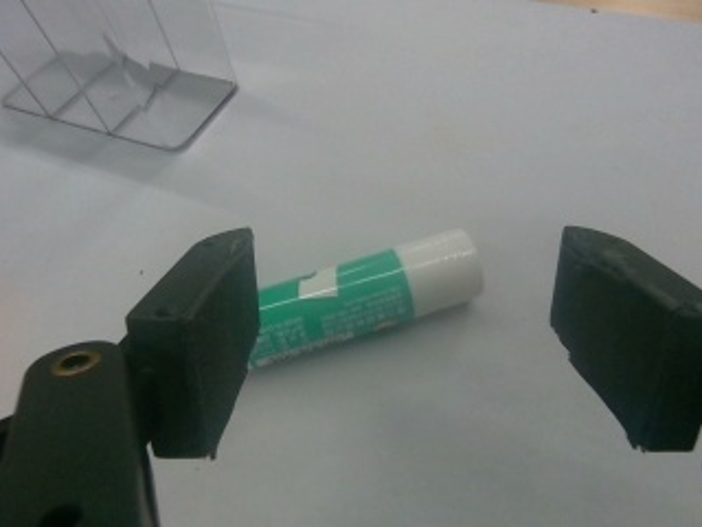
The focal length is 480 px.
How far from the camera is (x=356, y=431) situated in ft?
0.509

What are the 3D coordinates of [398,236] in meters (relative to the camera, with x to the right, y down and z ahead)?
(0.020, -0.011, 0.198)

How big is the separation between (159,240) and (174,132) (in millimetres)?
64

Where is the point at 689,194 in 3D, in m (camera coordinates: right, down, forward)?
(0.144, -0.029, 0.195)

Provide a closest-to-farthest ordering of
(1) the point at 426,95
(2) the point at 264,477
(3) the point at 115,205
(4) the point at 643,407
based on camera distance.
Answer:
1. (4) the point at 643,407
2. (2) the point at 264,477
3. (3) the point at 115,205
4. (1) the point at 426,95

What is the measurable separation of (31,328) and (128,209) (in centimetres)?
6.3

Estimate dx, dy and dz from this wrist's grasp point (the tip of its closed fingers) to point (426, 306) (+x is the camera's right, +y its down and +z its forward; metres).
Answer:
(0.012, 0.008, 0.049)

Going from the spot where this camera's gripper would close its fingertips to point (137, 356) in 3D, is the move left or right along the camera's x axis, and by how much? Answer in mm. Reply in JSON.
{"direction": "left", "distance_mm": 45}

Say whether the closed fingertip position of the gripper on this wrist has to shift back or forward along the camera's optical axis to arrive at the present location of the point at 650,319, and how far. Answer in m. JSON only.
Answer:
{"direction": "back", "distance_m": 0.041}

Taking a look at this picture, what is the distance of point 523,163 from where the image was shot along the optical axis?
0.702ft

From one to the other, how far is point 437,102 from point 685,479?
7.48 inches

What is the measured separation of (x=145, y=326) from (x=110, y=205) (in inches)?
6.97

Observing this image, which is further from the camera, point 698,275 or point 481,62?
point 481,62

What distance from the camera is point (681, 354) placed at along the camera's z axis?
0.068 metres

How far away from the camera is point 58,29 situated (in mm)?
197

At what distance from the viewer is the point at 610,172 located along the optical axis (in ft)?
0.676

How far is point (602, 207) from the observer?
0.643 ft

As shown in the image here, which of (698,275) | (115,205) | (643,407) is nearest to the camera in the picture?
(643,407)

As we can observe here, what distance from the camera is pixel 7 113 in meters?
0.270

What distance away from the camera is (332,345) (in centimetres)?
17.3

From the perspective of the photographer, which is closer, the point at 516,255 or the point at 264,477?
the point at 264,477

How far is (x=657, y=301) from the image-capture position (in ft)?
0.230

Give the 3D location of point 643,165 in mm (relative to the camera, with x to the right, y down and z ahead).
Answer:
(131, -44, 206)

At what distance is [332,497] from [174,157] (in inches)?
6.87

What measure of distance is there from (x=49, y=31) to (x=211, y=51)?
68mm

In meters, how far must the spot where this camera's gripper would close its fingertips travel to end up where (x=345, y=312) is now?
0.048

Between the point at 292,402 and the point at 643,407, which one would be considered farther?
the point at 292,402
